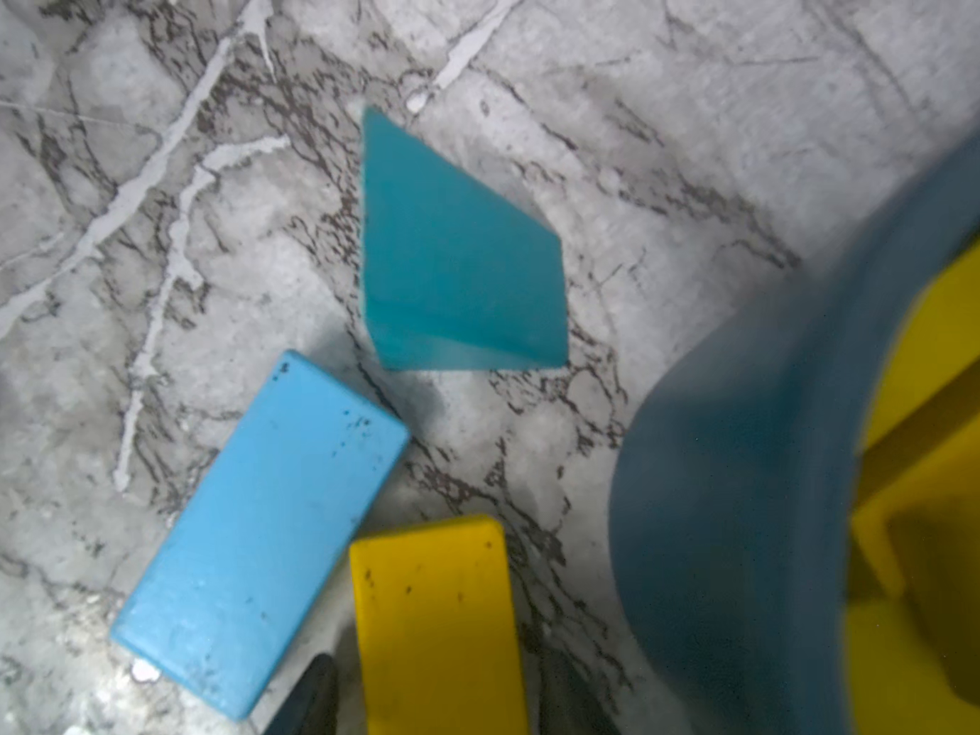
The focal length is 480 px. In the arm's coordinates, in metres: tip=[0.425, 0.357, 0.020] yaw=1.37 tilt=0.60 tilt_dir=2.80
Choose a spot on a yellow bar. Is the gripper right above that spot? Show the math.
Yellow bar: at (428, 584)
Spot straight below the gripper: (445, 685)
Error right in the image ≈ -0.004 m
Error up in the image ≈ 0.021 m
Image right, in the arm's axes = (cos(yaw), sin(yaw)) = (cos(1.37), sin(1.37)) = (0.199, 0.980)
Image up, in the arm's axes = (-sin(yaw), cos(yaw)) = (-0.980, 0.199)
Move = error right * image right + error up * image up = -0.004 * (0.199, 0.980) + 0.021 * (-0.980, 0.199) = (-0.021, 0.000) m
Goal = tip + move = (0.425, 0.357) + (-0.021, 0.000) = (0.404, 0.357) m
Distance to move = sqrt((-0.021)^2 + 0.000^2) = 0.021 m
Lined up (within 0.02 m)? 0.021 >= 0.02, so no
